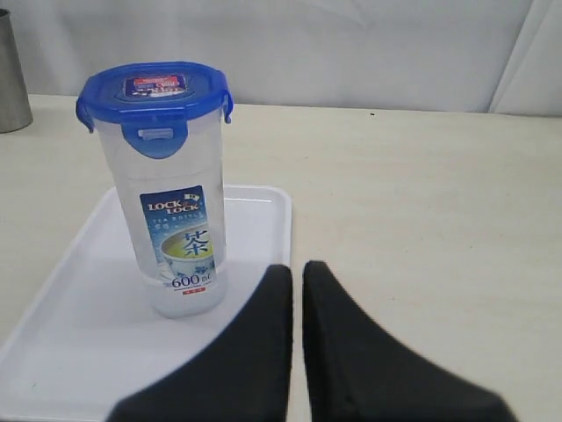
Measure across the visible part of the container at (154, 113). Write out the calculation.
Actual size ≈ 17.7 cm
Opposite edges: (138, 64), (226, 286)
Apparent size = √((226 - 138)² + (286 - 64)²) = 239 px
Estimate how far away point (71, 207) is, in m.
0.454
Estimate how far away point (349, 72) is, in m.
0.655
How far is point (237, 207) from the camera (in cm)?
46.0
